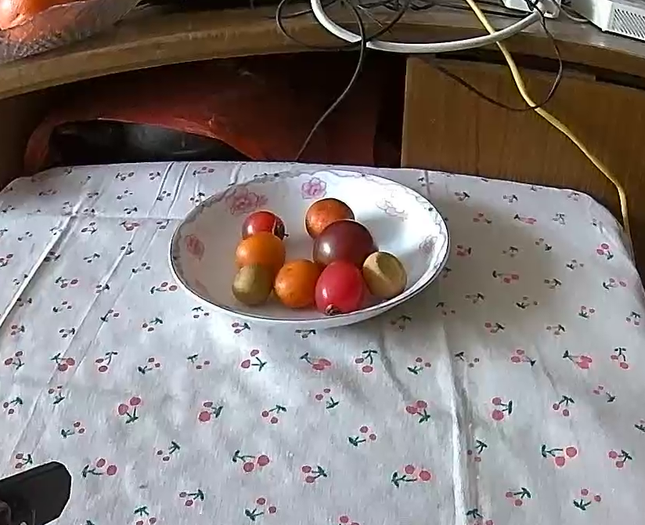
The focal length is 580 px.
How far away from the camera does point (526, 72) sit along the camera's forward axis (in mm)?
436

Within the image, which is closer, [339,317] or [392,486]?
[392,486]

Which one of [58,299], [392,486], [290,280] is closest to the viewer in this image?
[392,486]

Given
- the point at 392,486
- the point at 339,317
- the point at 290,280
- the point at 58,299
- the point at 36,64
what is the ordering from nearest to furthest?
the point at 392,486 → the point at 339,317 → the point at 290,280 → the point at 58,299 → the point at 36,64

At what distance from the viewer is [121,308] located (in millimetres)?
379

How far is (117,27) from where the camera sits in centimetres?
49.7

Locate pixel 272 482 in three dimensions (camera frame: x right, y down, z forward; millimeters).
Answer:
(-24, 105, 265)

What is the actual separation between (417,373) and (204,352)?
127 millimetres

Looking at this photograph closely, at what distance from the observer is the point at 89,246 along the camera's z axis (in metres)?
0.441

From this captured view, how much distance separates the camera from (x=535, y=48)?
16.98 inches

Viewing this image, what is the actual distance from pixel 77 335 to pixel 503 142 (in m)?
0.367

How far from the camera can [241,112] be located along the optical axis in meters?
0.544

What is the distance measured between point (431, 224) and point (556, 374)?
0.440ft

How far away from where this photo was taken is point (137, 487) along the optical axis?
261 millimetres

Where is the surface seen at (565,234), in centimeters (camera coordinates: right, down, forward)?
(18.8, -2.9, 42.9)

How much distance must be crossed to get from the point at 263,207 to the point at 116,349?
16.2cm

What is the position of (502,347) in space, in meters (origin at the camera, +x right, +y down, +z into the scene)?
(0.108, 0.048, 0.334)

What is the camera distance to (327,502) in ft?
0.832

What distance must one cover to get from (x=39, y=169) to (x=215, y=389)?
1.257ft

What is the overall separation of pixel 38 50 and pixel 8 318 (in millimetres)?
246

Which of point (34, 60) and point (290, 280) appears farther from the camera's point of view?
point (34, 60)

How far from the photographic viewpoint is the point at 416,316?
36.1 centimetres

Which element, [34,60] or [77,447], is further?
[34,60]
